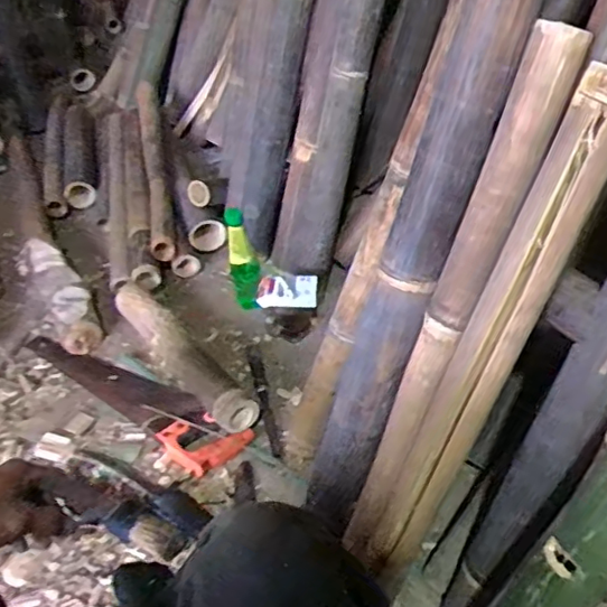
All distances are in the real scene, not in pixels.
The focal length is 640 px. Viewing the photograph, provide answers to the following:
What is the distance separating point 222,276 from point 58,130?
737mm

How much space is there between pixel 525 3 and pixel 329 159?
1.768 feet

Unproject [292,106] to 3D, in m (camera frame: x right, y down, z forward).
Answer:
(-0.019, -0.347, 1.133)

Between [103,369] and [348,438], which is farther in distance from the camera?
[103,369]

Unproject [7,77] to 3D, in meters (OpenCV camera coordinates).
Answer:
(-0.836, -0.637, 1.810)

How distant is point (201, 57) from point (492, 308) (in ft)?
4.26

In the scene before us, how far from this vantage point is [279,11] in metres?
1.08

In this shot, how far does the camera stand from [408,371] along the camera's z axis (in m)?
0.70

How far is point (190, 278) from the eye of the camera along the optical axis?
1.26 m

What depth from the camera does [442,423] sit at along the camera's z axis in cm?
65.0

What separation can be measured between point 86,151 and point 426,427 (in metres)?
1.25

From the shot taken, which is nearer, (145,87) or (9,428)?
(9,428)

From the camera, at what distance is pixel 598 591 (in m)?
0.52

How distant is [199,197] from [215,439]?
516 millimetres

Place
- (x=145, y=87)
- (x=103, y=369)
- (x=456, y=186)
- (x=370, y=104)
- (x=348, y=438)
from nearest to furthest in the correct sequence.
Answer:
(x=456, y=186) < (x=348, y=438) < (x=103, y=369) < (x=370, y=104) < (x=145, y=87)

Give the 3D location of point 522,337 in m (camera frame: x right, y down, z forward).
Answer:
(0.201, 0.031, 0.588)

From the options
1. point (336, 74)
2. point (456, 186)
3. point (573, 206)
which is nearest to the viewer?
point (573, 206)

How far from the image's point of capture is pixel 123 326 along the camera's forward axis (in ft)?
3.79

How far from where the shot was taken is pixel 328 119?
1045mm

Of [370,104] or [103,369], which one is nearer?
[103,369]

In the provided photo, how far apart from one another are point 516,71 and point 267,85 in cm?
64.1

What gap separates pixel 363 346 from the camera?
71.2 cm

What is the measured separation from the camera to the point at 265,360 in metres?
1.07
